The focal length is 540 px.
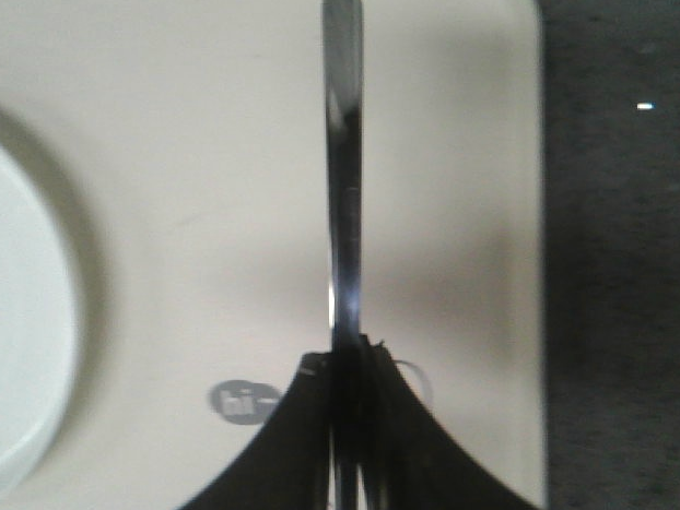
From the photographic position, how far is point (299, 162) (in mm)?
214

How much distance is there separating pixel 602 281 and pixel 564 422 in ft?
0.181

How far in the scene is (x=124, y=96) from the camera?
0.221 meters

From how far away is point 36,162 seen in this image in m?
0.226

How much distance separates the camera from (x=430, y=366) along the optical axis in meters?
0.211

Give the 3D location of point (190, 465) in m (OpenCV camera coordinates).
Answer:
(-0.061, 0.086, 0.223)

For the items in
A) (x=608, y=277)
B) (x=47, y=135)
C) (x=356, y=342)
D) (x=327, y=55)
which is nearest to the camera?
(x=327, y=55)

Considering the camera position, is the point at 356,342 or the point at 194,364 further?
the point at 194,364

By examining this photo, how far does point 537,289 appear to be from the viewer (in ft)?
0.666

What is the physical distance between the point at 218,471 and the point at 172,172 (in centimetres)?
12.3

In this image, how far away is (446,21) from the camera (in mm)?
206

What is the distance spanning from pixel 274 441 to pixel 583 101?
7.13 inches

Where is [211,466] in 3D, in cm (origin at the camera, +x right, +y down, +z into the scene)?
(-5.2, 8.6, 22.2)

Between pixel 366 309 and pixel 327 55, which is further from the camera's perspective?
pixel 366 309

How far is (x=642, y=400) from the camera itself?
204 millimetres

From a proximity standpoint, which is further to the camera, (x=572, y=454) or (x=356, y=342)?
(x=572, y=454)

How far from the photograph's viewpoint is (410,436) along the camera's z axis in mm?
80

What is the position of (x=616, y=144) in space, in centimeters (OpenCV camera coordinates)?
(10.3, -4.1, 20.2)

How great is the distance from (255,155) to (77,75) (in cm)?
8.2

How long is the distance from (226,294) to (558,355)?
0.431ft

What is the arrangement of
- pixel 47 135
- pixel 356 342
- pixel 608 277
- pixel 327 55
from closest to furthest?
pixel 327 55
pixel 356 342
pixel 608 277
pixel 47 135

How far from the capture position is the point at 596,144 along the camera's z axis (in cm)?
20.3
